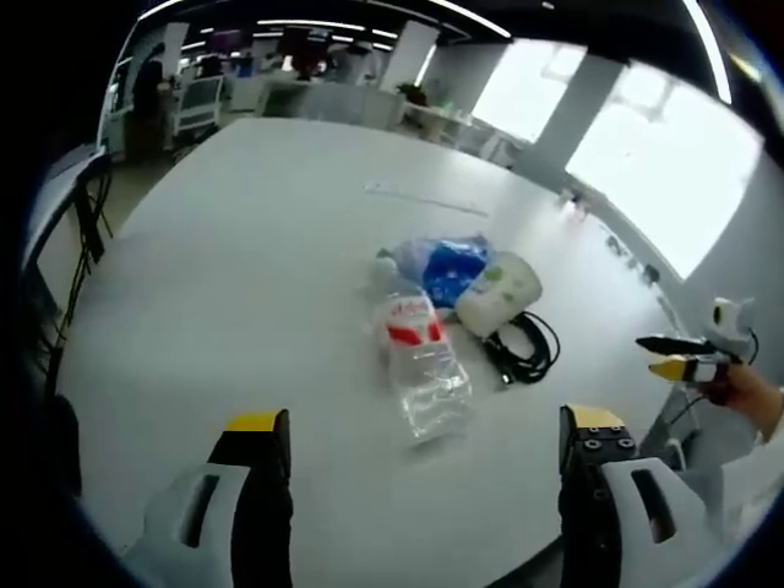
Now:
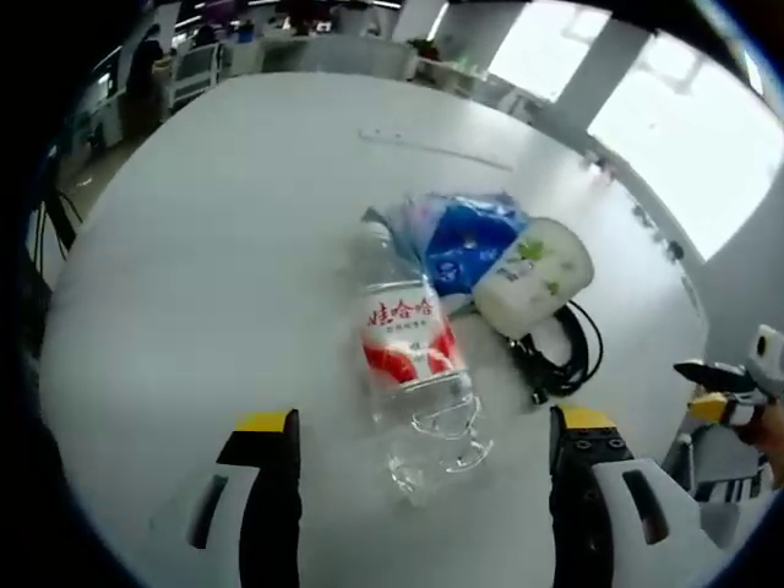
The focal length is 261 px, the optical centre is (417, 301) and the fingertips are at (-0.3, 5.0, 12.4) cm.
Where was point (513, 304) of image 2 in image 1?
[482, 310]
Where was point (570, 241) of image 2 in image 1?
[520, 265]
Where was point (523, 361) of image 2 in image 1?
[493, 355]
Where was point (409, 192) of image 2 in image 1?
[408, 236]
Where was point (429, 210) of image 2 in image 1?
[423, 249]
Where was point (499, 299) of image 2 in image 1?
[472, 308]
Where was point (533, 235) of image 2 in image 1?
[494, 263]
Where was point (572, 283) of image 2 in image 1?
[523, 294]
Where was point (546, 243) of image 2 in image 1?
[503, 267]
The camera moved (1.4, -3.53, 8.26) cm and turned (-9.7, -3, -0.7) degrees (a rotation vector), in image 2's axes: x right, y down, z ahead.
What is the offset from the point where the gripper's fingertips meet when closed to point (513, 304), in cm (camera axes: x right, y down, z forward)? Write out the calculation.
In image 1: (482, 310)
Lens distortion: small
Corrected for the turn = (482, 310) rotated by (9.7, 3, 0.7) degrees = (498, 266)
Disparity in y = 266 - 304 = -38 px
Pixels from centre = 266 - 301 = -35 px
Depth = (focal length * move down - pixels from centre * move ahead) / disparity = (261 * (-3.53) - (-35) * 8.26) / (-38) = (-921.33 - (-289.1)) / (-38) = -632.23 / (-38) = 16.6 cm
Right of the camera ~ 6.4 cm
Down from the camera ~ 0.2 cm
Offset = (right, down, depth) - fingertips = (6.4, 0.2, 16.6) - (-0.3, 5.0, 12.4) = (6.7, -4.8, 4.2) cm
If I closed now, would that point be between the fingertips? no
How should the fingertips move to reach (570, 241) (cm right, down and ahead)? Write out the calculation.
In image 1: (520, 265)
Lens distortion: too large to triangulate
Estimated depth ~ 16.6 cm
Right of the camera ~ 11.3 cm
Down from the camera ~ -4.4 cm
Offset = (right, down, depth) - fingertips = (11.3, -4.4, 16.6) - (-0.3, 5.0, 12.4) = (11.6, -9.4, 4.2) cm
If I closed now, would that point be between the fingertips? no
